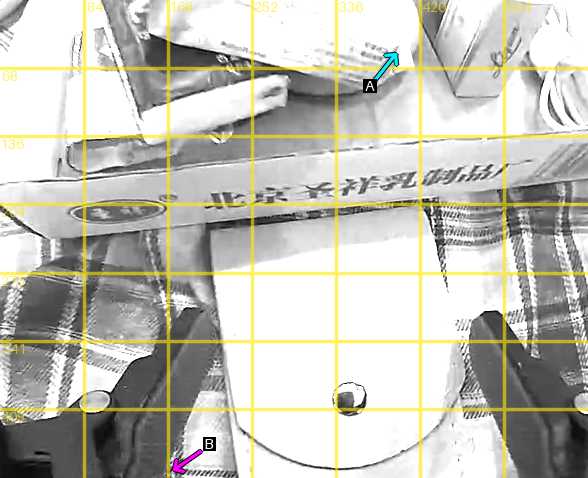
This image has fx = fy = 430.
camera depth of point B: 0.118 m
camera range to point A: 0.122 m
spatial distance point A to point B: 0.146 m
